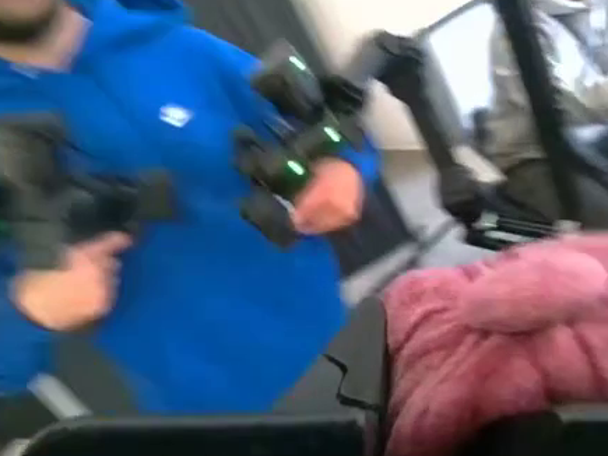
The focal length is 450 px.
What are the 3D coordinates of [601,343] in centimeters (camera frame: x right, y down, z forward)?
(4.7, 1.8, 6.7)

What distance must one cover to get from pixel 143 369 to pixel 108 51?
45.0 centimetres

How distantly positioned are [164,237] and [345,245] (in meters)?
2.17

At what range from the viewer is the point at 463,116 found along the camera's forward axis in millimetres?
1669

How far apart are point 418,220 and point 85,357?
2.43 meters

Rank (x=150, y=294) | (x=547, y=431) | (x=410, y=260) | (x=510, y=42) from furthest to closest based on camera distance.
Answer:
(x=410, y=260), (x=150, y=294), (x=510, y=42), (x=547, y=431)

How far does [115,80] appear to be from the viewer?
0.63 m

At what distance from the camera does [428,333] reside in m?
0.08

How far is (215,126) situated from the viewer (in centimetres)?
65.9

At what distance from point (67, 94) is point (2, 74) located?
0.07 metres

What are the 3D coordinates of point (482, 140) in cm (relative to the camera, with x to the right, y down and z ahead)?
(63.7, -31.0, 156.4)

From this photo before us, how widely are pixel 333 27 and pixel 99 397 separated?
2.31m

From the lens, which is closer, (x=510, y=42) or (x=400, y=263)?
(x=510, y=42)

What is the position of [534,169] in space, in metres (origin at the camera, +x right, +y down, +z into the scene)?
(0.759, -0.191, 1.428)

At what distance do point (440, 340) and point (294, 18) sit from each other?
7.378 ft

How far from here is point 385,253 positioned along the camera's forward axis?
2897 millimetres

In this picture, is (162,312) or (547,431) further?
(162,312)

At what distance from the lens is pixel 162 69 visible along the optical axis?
651 millimetres

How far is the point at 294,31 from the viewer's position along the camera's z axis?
2116mm

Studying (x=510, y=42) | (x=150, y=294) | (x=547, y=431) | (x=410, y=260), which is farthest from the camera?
(x=410, y=260)

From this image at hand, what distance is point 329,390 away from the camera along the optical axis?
6.2 cm

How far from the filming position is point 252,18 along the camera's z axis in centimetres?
204.3

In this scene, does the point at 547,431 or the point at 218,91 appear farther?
the point at 218,91
